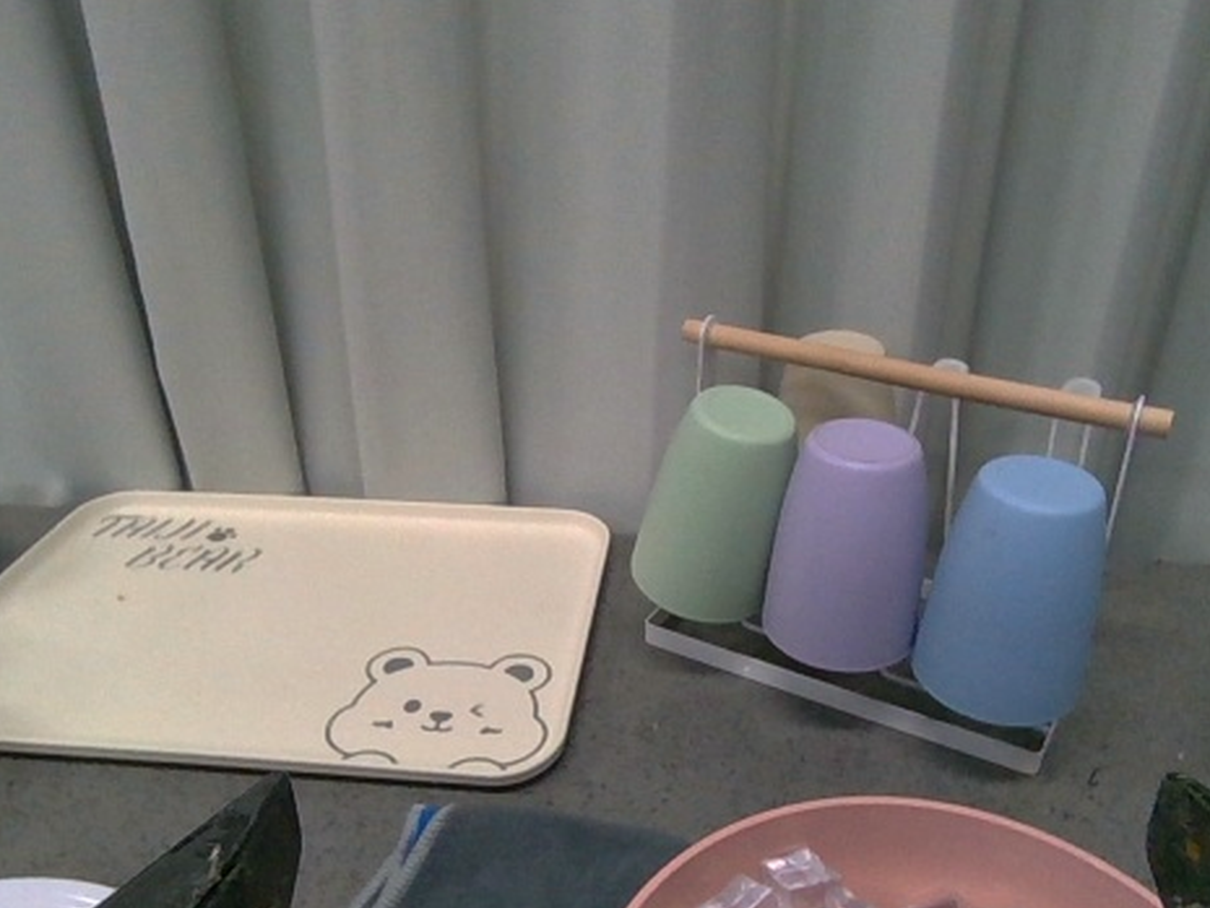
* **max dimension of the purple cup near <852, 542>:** 122 millimetres
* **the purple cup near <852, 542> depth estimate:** 473 millimetres
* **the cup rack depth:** 538 millimetres
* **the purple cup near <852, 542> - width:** 69 millimetres
